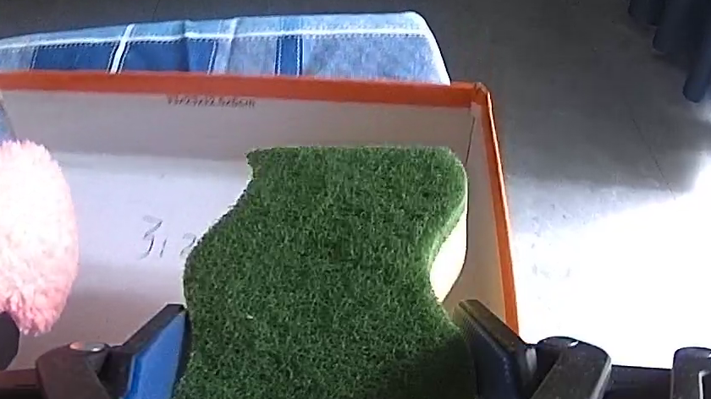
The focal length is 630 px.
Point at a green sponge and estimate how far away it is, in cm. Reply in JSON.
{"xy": [325, 344], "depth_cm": 11.9}
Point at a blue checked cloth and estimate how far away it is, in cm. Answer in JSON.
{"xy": [330, 46], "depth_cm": 36.3}
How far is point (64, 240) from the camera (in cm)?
17.1
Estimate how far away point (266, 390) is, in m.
0.115
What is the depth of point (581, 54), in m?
0.998
